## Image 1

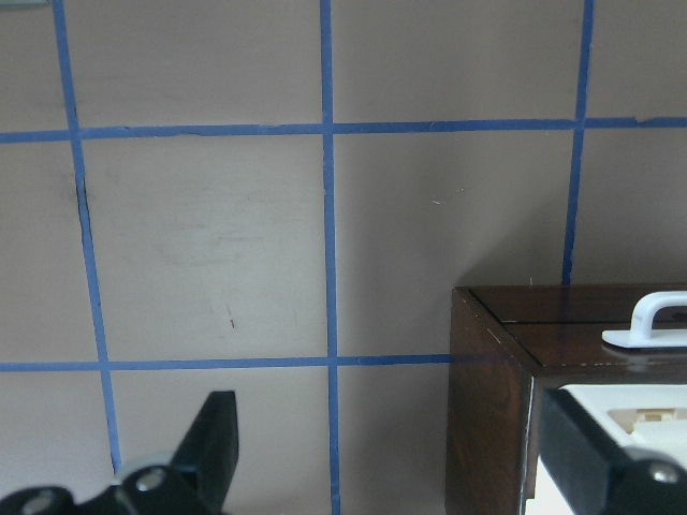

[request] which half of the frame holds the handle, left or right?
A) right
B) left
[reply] A) right
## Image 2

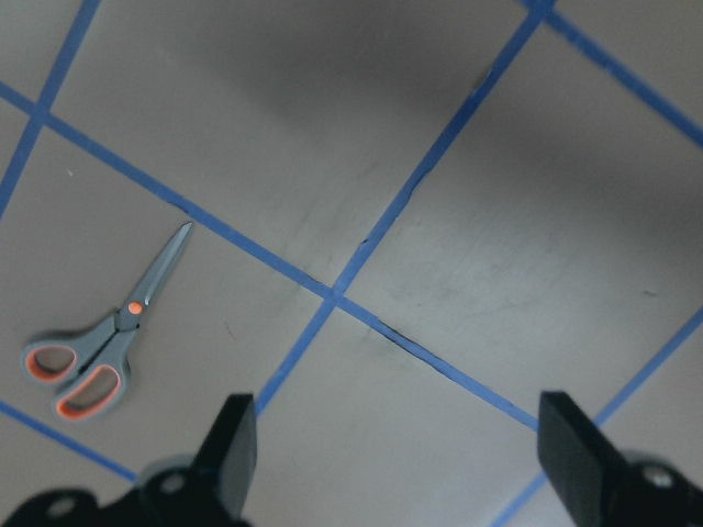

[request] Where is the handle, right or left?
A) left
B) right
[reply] A) left
